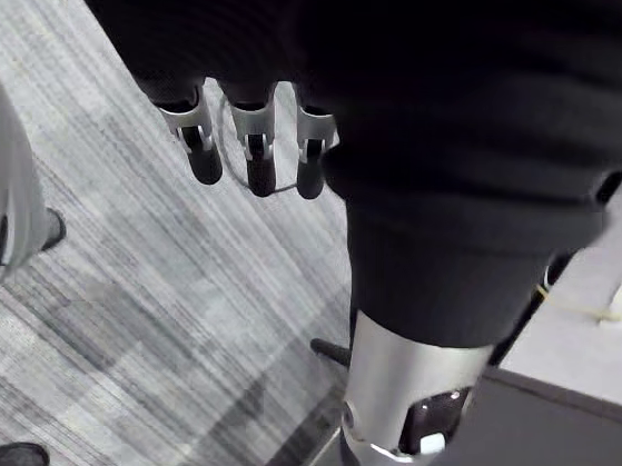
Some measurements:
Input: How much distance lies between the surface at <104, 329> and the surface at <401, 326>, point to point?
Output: Approximately 61.0 centimeters
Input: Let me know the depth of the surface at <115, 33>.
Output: Approximately 8.1 centimeters
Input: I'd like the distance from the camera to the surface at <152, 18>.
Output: Approximately 7.3 centimeters
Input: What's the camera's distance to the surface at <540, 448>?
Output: Approximately 26.8 centimeters
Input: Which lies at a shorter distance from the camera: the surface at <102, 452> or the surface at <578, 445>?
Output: The surface at <578, 445>
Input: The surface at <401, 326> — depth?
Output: Approximately 7.2 centimeters
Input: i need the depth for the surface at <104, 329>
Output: Approximately 55.1 centimeters
